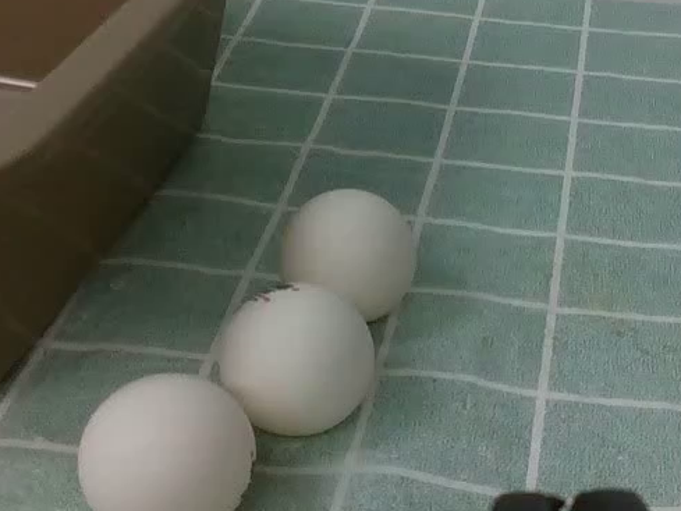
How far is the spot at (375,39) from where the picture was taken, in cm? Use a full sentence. Seen from the camera, the spot at (375,39) lies at a depth of 54.3 centimetres.
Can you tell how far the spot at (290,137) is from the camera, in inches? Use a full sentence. From where the picture was taken, the spot at (290,137) is about 18.8 inches away.
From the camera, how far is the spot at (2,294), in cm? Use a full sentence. Seen from the camera, the spot at (2,294) lies at a depth of 34.4 centimetres.
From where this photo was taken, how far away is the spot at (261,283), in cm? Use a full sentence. The spot at (261,283) has a depth from the camera of 40.5 centimetres.
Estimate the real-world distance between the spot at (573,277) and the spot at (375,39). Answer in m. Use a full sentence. Measured point to point, the spot at (573,277) and the spot at (375,39) are 0.182 metres apart.
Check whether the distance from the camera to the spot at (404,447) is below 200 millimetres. no
